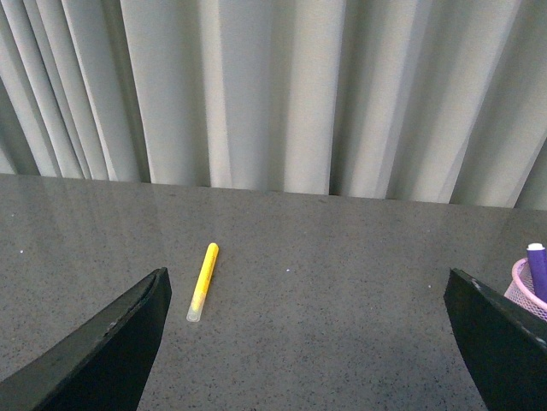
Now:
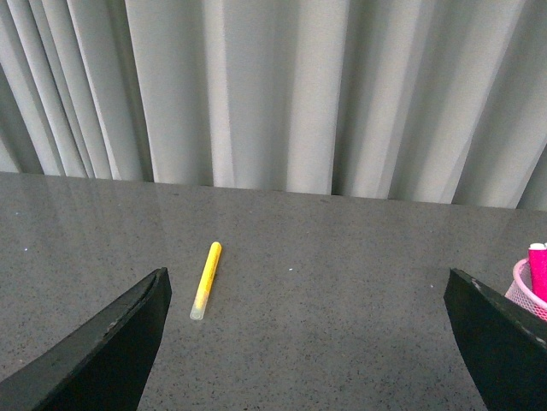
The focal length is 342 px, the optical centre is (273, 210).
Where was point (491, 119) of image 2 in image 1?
[488, 118]
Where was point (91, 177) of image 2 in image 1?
[88, 178]
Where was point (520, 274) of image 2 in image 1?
[519, 274]
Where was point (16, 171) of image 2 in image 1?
[12, 173]
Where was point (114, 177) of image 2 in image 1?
[111, 178]
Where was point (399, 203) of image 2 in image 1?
[397, 203]
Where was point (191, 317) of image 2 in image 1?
[188, 319]
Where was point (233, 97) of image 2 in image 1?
[230, 97]
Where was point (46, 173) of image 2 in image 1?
[42, 174]
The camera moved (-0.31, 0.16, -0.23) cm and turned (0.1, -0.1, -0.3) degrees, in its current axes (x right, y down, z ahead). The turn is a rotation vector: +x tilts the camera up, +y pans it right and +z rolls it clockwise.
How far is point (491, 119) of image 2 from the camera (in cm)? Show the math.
In image 1: (488, 118)
Lens distortion: small
With the camera's turn undone = (488, 118) rotated by (-0.1, 0.1, 0.3) degrees = (489, 120)
Parallax in x = 489 - 491 = -2 px, too small to triangulate
Estimated depth: about 61.5 cm
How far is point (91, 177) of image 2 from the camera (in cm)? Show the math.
In image 1: (88, 178)
Lens distortion: small
With the camera's turn undone = (88, 178) rotated by (-0.1, 0.1, 0.3) degrees = (89, 178)
Parallax in x = 89 - 91 = -2 px, too small to triangulate
Estimated depth: about 70.3 cm
